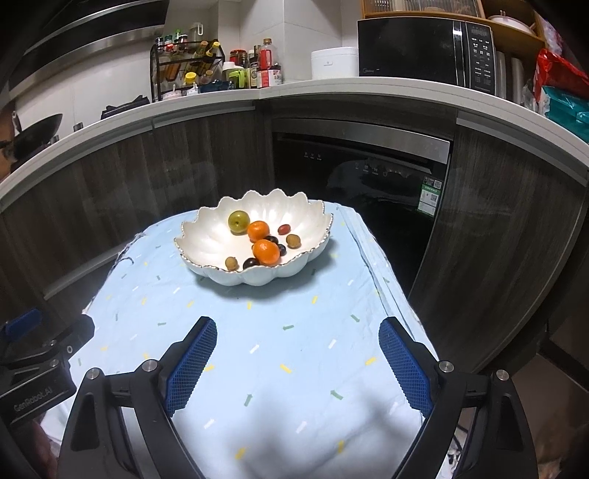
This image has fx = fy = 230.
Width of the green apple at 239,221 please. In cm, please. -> Around 4.8 cm, I'd say.
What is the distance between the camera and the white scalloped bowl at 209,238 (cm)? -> 44.8 cm from the camera.
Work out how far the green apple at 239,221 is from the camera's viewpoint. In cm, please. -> Roughly 45.7 cm.
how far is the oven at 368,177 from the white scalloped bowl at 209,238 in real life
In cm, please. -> 40.6 cm or so.
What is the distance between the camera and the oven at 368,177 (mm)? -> The camera is 533 mm from the oven at 368,177.
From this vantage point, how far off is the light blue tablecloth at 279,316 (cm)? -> Estimated at 30.7 cm.
